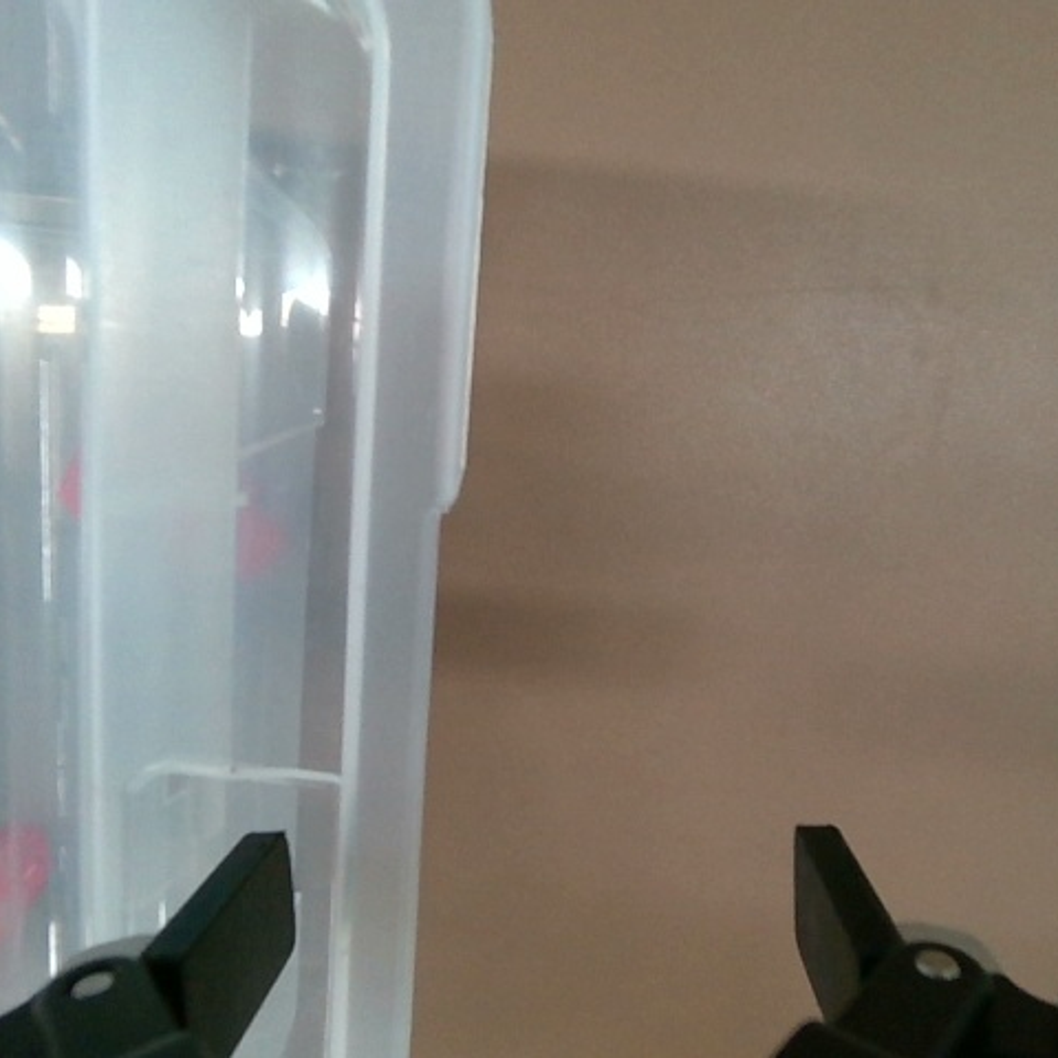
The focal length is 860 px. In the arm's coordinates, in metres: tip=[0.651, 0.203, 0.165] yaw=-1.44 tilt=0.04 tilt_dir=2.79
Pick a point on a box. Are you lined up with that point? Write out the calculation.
Box: pixel (186, 219)
Spot straight below the gripper: (575, 626)
Gap right in the image ≈ -0.117 m
Gap up in the image ≈ 0.141 m
Image right, in the arm's axes = (cos(yaw), sin(yaw)) = (cos(-1.44), sin(-1.44)) = (0.130, -0.991)
Image up, in the arm's axes = (-sin(yaw), cos(yaw)) = (0.991, 0.130)
Move = gap right · image right + gap up · image up = -0.117 · (0.130, -0.991) + 0.141 · (0.991, 0.130) = (0.125, 0.134) m
Goal = tip + move = (0.651, 0.203) + (0.125, 0.134) = (0.776, 0.337) m
Length of the move = √(0.125² + 0.134²) = 0.183 m
Lined up (within 0.02 m)? 0.183 ≥ 0.02, so no
